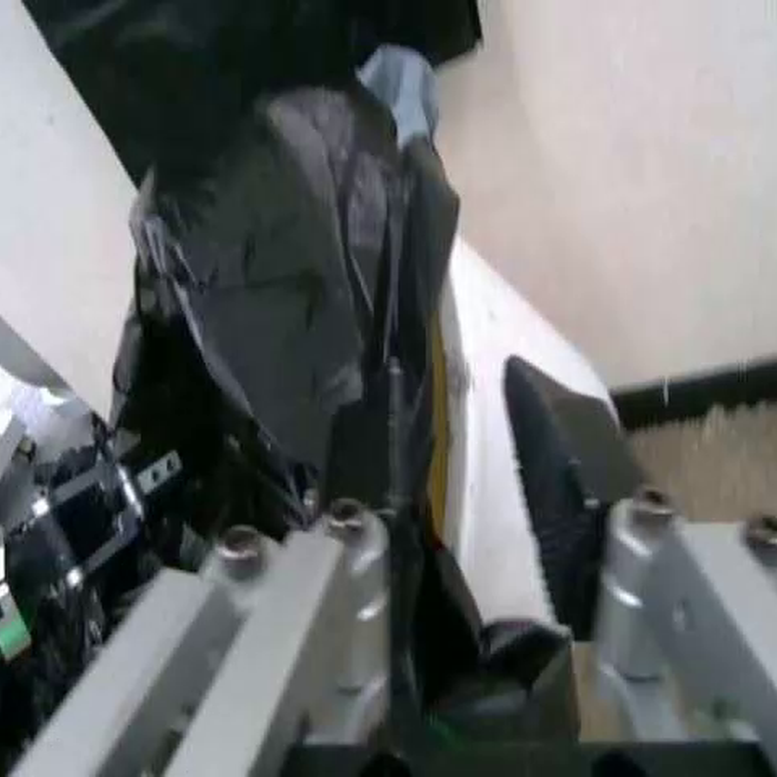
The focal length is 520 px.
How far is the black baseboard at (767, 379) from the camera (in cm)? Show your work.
True size ≈ 4.2 cm
Edges: (764, 361), (771, 400)
Apparent size = √((771 − 764)² + (400 − 361)²) = 40 px
Depth = focal length × true size ÷ apparent size = 520 × 4.2 ÷ 40 = 54.6 cm
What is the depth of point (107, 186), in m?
0.54
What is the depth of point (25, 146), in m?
0.52
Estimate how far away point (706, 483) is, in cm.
56.6
